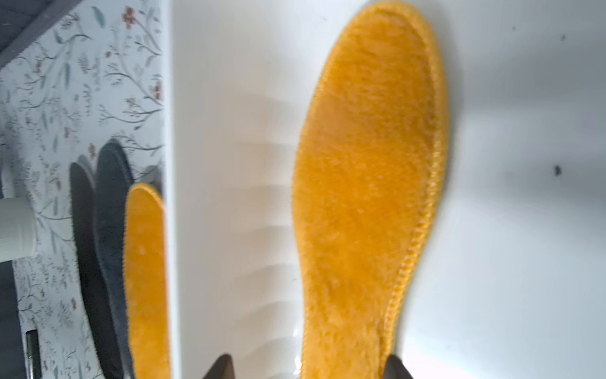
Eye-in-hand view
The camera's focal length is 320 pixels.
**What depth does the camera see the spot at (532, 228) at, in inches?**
4.5 inches

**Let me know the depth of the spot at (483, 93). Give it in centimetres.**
11.9 centimetres

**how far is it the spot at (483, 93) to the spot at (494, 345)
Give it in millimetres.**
93 millimetres

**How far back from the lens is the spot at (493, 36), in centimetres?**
11.5 centimetres

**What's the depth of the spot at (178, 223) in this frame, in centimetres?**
14.0 centimetres

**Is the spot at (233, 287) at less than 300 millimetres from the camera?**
yes

